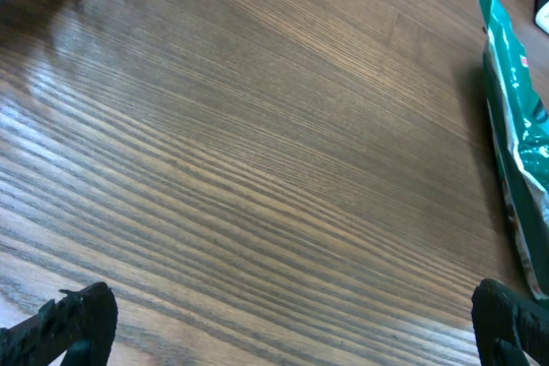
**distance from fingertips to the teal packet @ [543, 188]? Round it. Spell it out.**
Twenty-seven centimetres.

